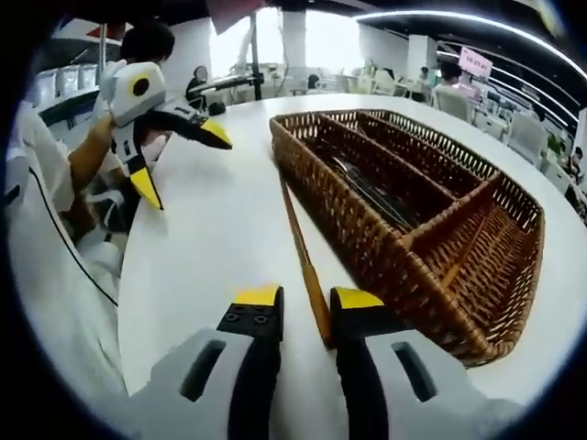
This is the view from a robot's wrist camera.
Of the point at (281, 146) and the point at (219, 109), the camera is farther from the point at (219, 109).
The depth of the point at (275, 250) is 15 cm.
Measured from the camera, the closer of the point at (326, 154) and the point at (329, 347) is the point at (329, 347).
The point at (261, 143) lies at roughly 35 cm from the camera.
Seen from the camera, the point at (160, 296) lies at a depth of 11 cm.
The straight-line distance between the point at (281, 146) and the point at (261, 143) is 12 cm.
